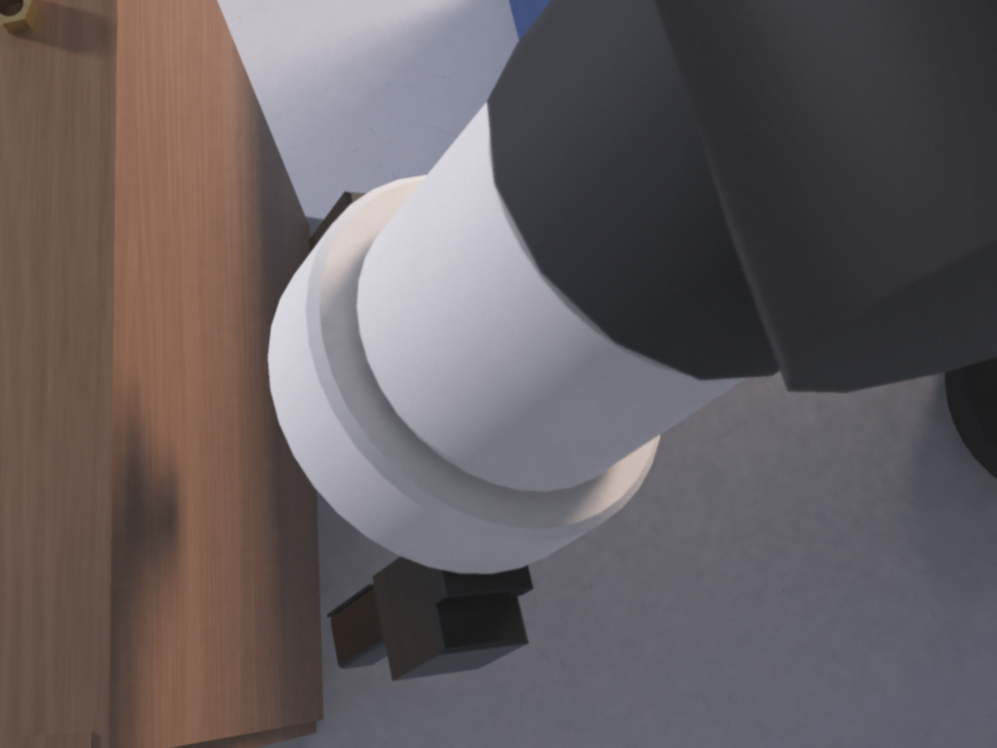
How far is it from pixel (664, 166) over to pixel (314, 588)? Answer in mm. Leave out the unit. 458
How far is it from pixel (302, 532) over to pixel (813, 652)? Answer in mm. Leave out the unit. 250
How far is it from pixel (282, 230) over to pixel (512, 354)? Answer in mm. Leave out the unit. 373
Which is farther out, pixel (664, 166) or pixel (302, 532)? pixel (302, 532)
